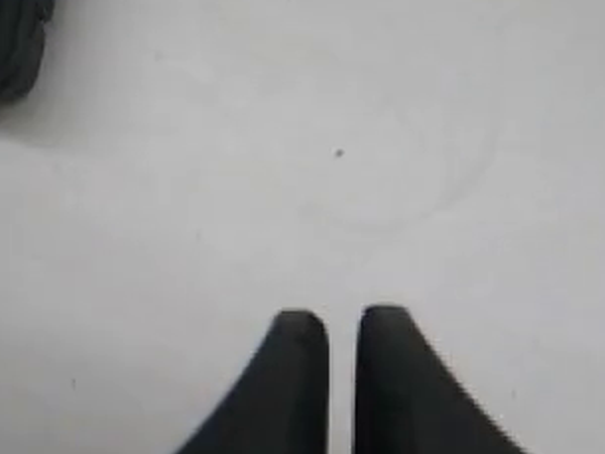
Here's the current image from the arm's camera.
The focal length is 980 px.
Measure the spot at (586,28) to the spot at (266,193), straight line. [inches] approx 4.9 inches
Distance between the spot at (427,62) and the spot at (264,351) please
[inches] Close to 9.5 inches.
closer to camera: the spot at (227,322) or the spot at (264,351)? The closer one is the spot at (264,351).
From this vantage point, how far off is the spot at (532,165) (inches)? About 13.0 inches.
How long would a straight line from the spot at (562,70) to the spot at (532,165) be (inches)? roughly 1.4 inches
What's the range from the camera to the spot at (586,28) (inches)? 13.1 inches or so.
